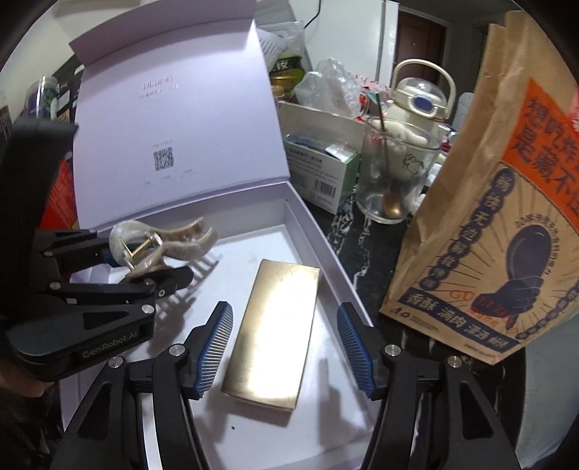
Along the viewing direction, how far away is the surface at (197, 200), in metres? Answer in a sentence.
Measured from the camera, the surface at (197, 200) is 0.19 metres away.
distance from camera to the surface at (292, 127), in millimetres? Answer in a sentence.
In camera coordinates, the surface at (292, 127) has a depth of 238 millimetres.
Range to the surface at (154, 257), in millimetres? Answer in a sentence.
The surface at (154, 257) has a depth from the camera of 127 millimetres.
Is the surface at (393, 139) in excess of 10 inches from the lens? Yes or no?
No.
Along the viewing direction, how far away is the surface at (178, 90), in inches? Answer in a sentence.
The surface at (178, 90) lies at roughly 6 inches from the camera.
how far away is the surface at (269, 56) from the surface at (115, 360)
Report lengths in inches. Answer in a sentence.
A straight line from the surface at (115, 360) to the surface at (269, 56) would be 17 inches long.
